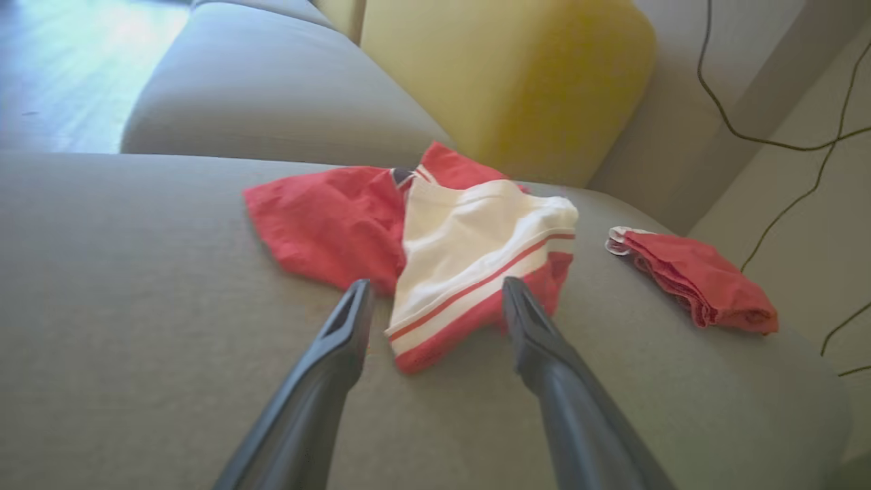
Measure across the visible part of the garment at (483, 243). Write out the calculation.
Real size ≈ 17.5 cm
Endpoints: (321, 281), (574, 222)
Size in the image = √((574 - 321)² + (281 - 222)²) = 260 px
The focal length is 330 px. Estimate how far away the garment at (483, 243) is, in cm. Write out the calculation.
Depth = focal length · real size / size in the image = 330 · 17.5 / 260 = 22.2 cm
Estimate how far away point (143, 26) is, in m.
1.782
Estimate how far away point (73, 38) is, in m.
1.411
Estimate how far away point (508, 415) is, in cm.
20.1
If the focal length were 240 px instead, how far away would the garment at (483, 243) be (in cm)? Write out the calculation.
Depth = focal length · real size / size in the image = 240 · 17.5 / 260 = 16.2 cm
